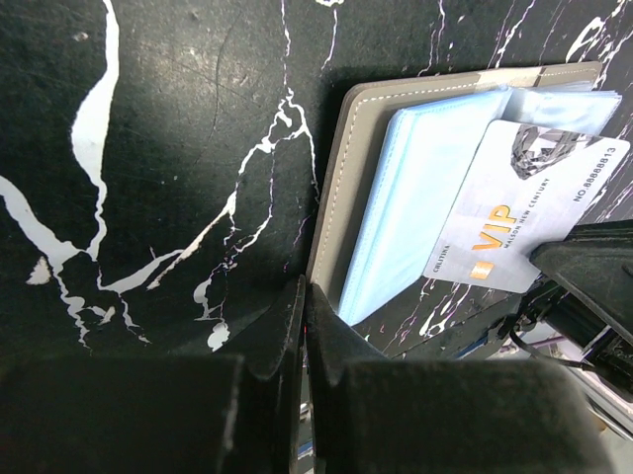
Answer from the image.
> How far apart, point to point, are pixel (183, 122) and pixel (347, 113), in mm? Leave out the unit.
42
> what is the distance from camera to pixel (459, 54) minus the distance to pixel (347, 113)
Use mm. Leave out the unit.
23
> Range to pixel (322, 247), in mm? Leave out the unit.
133
> How much distance separates the camera from pixel (183, 122), in mm? Leave out the unit.
86
